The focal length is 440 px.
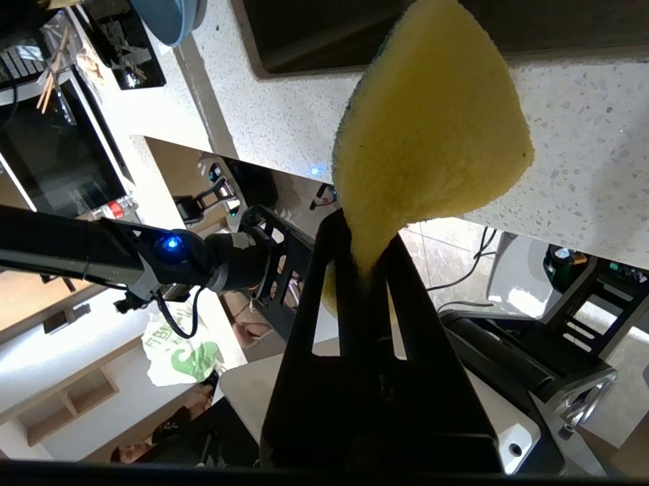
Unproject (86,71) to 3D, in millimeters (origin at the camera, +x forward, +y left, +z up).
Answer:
(1053, 583, 419)

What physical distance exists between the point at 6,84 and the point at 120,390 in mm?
3376

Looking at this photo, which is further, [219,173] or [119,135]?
[219,173]

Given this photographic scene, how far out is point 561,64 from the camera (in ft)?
0.660

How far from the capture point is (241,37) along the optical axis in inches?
16.53

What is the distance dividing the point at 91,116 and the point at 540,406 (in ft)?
4.214

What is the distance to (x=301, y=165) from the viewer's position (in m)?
0.441

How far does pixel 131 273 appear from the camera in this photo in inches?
20.37

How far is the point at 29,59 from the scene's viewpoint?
3.493 ft

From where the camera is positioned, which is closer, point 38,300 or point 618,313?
point 618,313

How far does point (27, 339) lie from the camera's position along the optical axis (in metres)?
2.773

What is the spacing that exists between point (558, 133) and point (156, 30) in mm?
481

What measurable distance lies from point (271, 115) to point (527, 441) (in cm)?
39.2

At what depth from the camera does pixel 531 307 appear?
1.100m

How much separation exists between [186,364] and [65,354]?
1770 millimetres

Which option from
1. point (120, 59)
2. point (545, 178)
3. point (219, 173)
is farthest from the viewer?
point (219, 173)

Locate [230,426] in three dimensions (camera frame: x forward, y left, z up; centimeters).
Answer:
(30.5, 6.6, -13.0)

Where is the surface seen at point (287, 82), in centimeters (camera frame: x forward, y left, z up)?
(38.9, 3.3, 14.3)

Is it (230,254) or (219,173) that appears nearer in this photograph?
(230,254)

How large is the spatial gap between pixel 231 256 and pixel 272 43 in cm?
28.8

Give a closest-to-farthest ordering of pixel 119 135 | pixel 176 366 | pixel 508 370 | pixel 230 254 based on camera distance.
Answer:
pixel 508 370 < pixel 230 254 < pixel 119 135 < pixel 176 366

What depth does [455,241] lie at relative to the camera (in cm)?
153.9

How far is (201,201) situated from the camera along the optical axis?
8.391 feet
